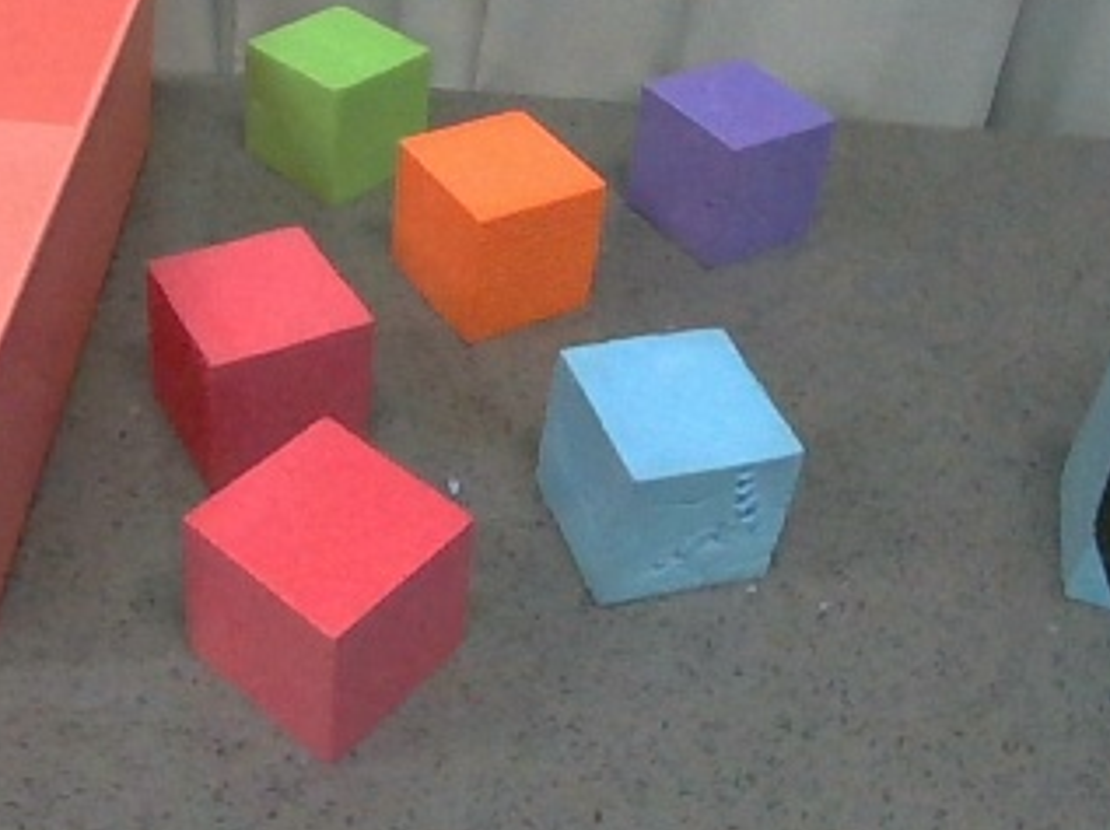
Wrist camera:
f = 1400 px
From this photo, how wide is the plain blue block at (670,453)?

8.8 cm.

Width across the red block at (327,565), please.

8.2 cm.

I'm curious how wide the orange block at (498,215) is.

9.1 cm.

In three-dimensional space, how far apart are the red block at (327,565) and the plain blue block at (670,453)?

11.4 cm.

